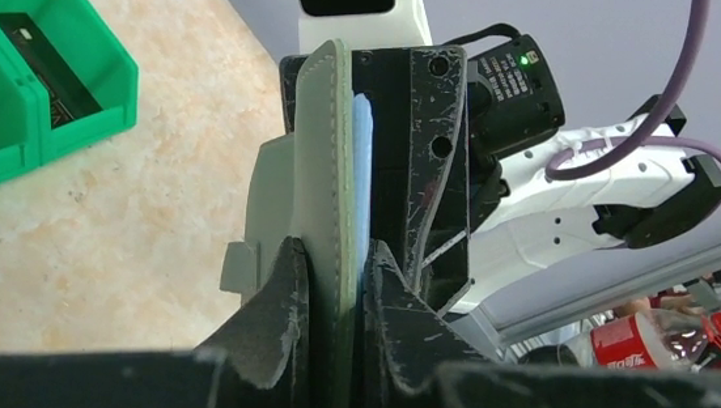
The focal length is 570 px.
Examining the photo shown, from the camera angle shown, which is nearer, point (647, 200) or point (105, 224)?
point (647, 200)

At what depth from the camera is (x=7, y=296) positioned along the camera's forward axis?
0.433 m

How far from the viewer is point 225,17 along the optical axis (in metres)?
0.841

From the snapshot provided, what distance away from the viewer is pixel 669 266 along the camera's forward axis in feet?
2.902

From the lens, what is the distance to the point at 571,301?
0.967 meters

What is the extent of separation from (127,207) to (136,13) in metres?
0.284

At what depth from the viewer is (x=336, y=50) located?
0.128 meters

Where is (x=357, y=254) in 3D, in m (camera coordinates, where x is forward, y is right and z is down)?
(0.115, -0.001, 0.010)

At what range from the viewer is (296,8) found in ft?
3.005

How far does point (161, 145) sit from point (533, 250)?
41.6cm

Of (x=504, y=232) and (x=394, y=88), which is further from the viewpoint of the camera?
(x=504, y=232)

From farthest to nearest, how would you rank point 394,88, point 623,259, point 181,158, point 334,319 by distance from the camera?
point 623,259 > point 181,158 > point 394,88 > point 334,319

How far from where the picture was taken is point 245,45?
84.7cm

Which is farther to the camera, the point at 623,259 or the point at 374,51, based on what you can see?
the point at 623,259

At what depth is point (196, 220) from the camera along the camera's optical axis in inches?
24.31

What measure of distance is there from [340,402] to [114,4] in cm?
70.2

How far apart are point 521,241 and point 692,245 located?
44.4 centimetres

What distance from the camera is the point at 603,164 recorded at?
37.7 cm

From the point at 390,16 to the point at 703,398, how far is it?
228 mm

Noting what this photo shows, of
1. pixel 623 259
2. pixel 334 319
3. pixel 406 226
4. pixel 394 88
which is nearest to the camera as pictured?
pixel 334 319

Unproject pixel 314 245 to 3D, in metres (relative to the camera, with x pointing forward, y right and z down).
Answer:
(0.121, -0.010, 0.009)

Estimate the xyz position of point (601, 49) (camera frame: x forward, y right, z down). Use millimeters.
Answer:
(791, 336, -218)

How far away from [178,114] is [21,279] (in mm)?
284
